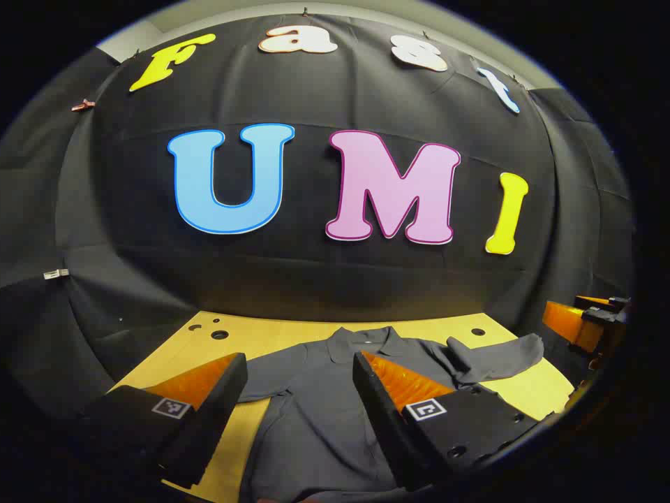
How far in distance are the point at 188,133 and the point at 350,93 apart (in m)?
0.432

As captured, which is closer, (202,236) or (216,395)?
(216,395)

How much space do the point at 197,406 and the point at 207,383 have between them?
0.027 metres

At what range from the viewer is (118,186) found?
426mm

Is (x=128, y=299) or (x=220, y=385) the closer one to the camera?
(x=220, y=385)

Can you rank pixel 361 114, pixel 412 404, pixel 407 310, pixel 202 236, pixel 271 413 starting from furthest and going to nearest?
pixel 407 310 > pixel 202 236 > pixel 361 114 > pixel 271 413 > pixel 412 404

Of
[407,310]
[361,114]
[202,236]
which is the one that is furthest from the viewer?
[407,310]

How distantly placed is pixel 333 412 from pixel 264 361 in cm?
22.7

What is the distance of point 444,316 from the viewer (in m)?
0.710

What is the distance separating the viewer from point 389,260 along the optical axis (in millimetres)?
595

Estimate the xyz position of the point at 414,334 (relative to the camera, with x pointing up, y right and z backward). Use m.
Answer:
(-0.289, 0.256, -0.625)

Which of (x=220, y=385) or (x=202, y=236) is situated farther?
(x=202, y=236)

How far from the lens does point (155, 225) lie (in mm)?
493

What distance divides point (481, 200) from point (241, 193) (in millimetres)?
666

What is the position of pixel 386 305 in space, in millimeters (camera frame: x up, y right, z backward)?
(-188, 163, -665)

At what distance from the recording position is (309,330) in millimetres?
625

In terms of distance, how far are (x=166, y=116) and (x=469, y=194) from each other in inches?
35.20

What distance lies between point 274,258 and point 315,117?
0.425m

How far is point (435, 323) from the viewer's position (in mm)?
696

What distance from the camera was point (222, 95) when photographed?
39.1 centimetres

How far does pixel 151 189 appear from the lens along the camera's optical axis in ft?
1.489

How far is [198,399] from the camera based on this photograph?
71 mm

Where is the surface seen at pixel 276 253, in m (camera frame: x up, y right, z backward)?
(-0.007, -0.150, -0.564)
